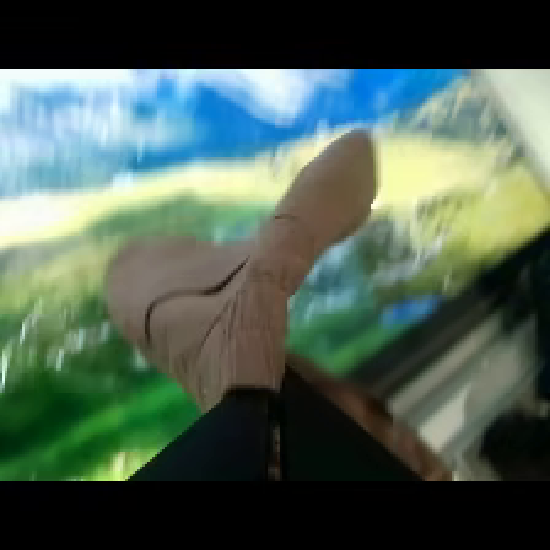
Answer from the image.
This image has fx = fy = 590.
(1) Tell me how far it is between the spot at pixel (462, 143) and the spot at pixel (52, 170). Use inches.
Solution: 24.2 inches
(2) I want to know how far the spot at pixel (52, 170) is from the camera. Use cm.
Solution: 62.2 centimeters
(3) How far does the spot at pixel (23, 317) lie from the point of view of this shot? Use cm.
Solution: 56.9 centimeters
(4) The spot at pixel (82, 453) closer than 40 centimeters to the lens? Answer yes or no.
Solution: no
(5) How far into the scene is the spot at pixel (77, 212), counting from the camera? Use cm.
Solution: 61.9 centimeters
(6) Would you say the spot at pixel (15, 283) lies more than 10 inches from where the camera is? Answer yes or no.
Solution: yes
